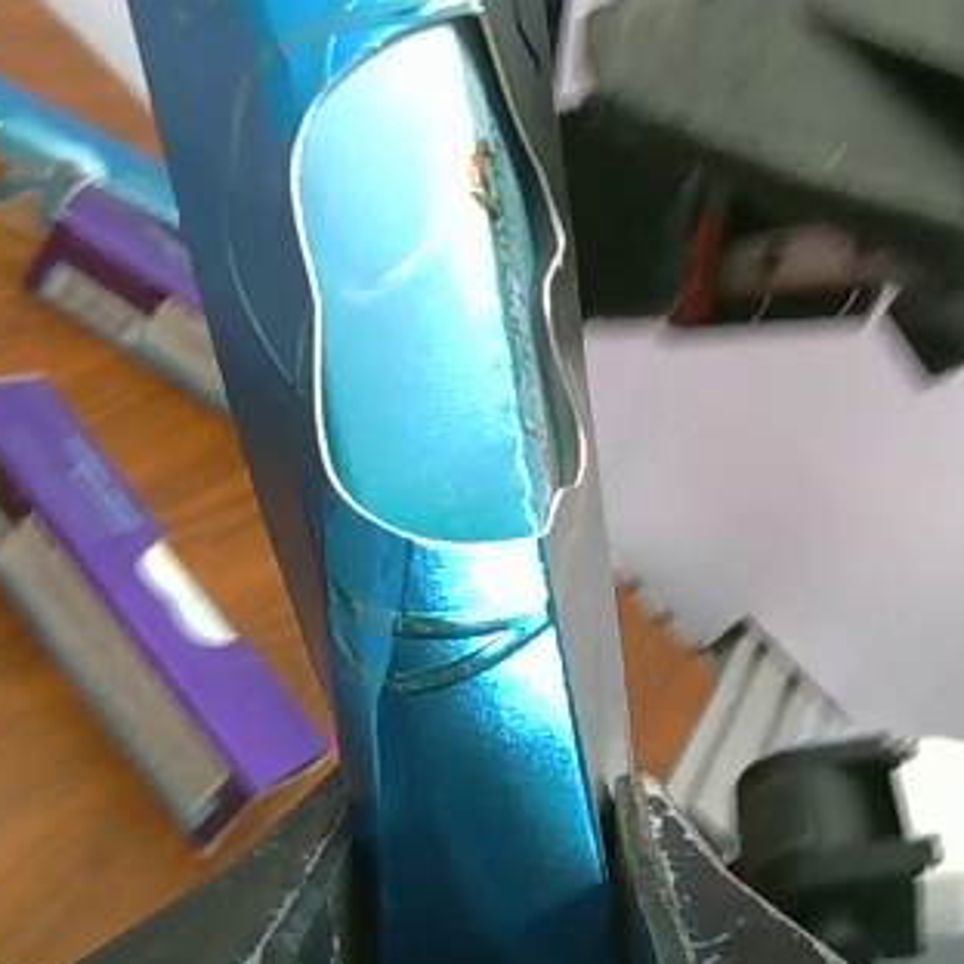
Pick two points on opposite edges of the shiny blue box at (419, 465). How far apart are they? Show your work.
Physical span ≈ 3.4 cm
Opposite edges: (260, 501), (589, 428)
Span in the image = √((589 − 260)² + (501 − 428)²) = 337 px
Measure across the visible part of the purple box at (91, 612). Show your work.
Physical span ≈ 5.7 cm
Opposite edges: (47, 647), (172, 550)
Span in the image = √((172 − 47)² + (647 − 550)²) = 158 px
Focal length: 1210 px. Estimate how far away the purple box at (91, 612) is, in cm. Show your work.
Distance from the camera = focal length × physical span ÷ span in the image = 1210 × 5.7 ÷ 158 = 43.7 cm
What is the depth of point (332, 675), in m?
0.115
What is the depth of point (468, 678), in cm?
11.2
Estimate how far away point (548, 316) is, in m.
0.120
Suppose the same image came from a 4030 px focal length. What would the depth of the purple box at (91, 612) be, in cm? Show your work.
Distance from the camera = focal length × physical span ÷ span in the image = 4030 × 5.7 ÷ 158 = 145.4 cm
